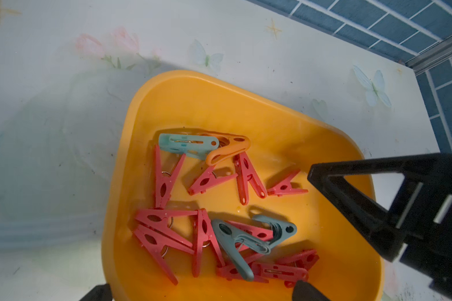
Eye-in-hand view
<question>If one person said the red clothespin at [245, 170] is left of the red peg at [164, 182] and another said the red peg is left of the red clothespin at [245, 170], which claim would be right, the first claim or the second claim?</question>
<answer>The second claim</answer>
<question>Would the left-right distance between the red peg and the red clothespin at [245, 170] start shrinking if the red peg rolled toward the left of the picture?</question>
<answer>No</answer>
